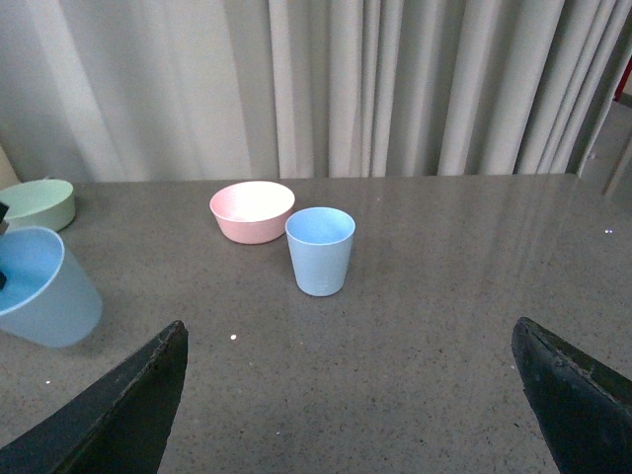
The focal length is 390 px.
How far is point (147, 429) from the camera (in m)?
0.079
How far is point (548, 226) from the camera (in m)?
0.584
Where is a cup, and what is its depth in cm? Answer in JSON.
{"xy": [319, 232], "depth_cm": 47.4}
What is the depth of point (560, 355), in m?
0.082
